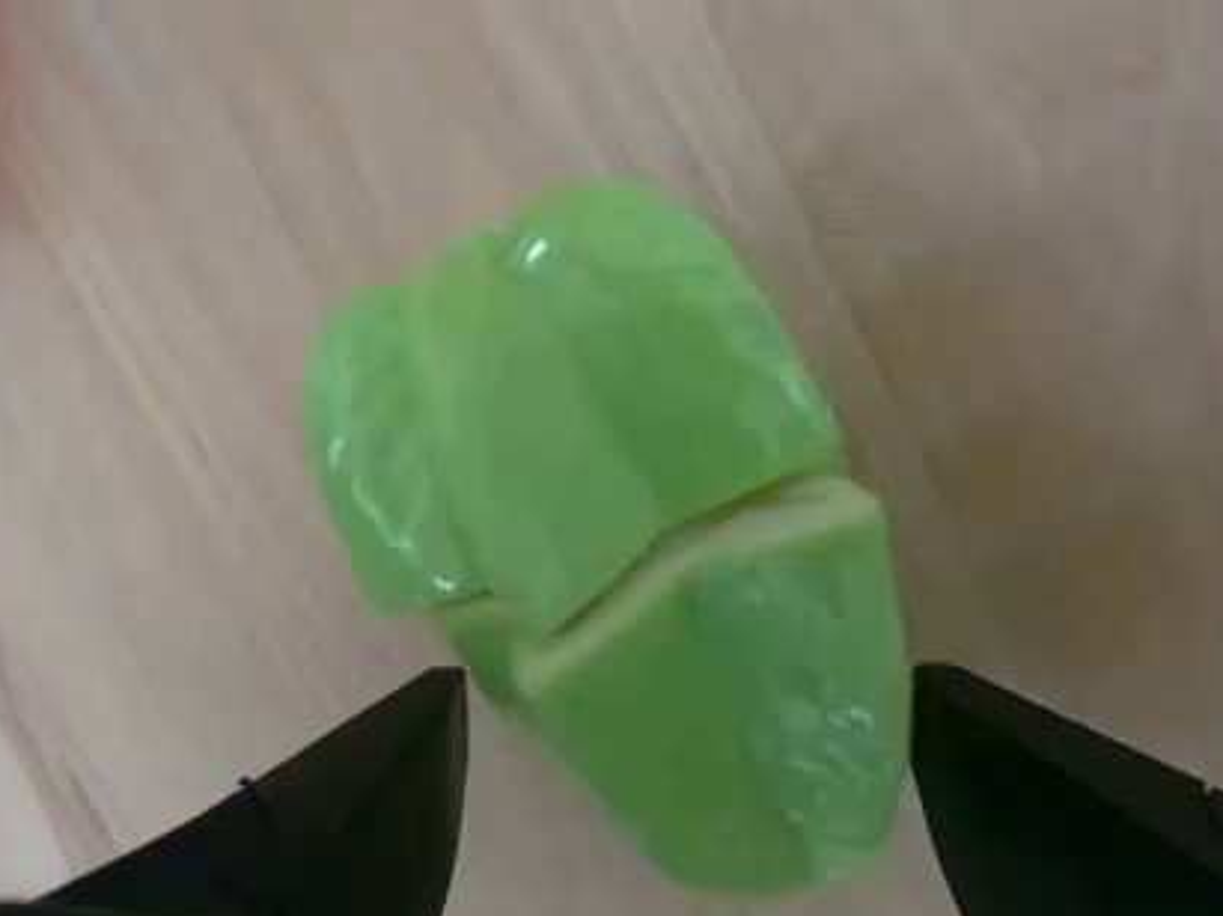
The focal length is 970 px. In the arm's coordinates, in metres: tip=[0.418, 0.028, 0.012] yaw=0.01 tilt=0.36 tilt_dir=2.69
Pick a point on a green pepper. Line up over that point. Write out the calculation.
Green pepper: pixel (605, 521)
Spot straight below the gripper: (686, 704)
Offset right in the picture ~ -0.002 m
Offset up in the picture ~ 0.025 m
Picture right, in the arm's axes = (cos(yaw), sin(yaw)) = (cos(0.01), sin(0.01)) = (1.000, 0.010)
Picture up, in the arm's axes = (-sin(yaw), cos(yaw)) = (-0.010, 1.000)
Move = offset right * picture right + offset up * picture up = -0.002 * (1.000, 0.010) + 0.025 * (-0.010, 1.000) = (-0.002, 0.025) m
Goal = tip + move = (0.418, 0.028) + (-0.002, 0.025) = (0.416, 0.053) m
Length of the move = sqrt((-0.002)**2 + 0.025**2) = 0.025 m
Lined up before moving (within 0.02 m)? 0.025 >= 0.02, so no
